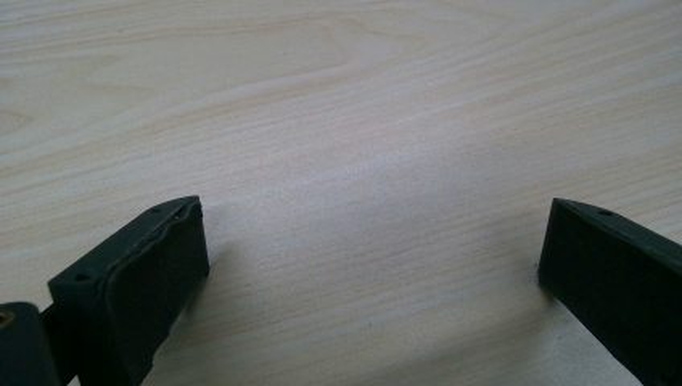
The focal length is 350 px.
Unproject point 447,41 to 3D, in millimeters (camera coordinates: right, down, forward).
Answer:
(42, -60, 137)

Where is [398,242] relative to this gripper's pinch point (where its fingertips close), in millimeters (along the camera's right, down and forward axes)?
(7, 7, -13)

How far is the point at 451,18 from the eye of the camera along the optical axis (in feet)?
0.47

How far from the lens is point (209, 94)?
0.12m

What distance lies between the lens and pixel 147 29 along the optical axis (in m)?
0.14

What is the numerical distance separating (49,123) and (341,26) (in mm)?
112

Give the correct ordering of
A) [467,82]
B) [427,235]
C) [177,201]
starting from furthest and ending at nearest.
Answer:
[467,82], [427,235], [177,201]

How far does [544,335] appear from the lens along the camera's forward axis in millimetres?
89

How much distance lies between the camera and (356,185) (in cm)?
10.8

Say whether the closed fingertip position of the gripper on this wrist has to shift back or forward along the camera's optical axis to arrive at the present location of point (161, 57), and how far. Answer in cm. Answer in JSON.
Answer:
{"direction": "forward", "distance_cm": 2.1}

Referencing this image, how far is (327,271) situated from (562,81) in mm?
110

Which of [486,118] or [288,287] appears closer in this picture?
[288,287]

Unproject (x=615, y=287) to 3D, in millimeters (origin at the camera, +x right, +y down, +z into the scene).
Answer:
(52, 18, 65)

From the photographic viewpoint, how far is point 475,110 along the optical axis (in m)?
0.12

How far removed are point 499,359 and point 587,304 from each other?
0.086 ft

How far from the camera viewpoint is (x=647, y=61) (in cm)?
13.1

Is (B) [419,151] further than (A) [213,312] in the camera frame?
Yes

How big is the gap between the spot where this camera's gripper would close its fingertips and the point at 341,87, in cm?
4.8

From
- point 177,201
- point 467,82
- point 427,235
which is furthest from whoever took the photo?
point 467,82

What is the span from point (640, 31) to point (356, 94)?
119 mm

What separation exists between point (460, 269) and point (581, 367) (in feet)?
0.12

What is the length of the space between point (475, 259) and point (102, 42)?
0.16 meters

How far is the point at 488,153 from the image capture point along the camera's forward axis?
113 mm

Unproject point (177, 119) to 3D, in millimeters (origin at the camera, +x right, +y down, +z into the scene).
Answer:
(-57, -25, 120)

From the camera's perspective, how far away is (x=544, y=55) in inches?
5.24

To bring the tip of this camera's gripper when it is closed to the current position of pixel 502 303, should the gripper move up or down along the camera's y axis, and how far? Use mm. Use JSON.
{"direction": "down", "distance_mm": 22}

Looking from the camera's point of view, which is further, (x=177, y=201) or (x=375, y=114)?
(x=375, y=114)
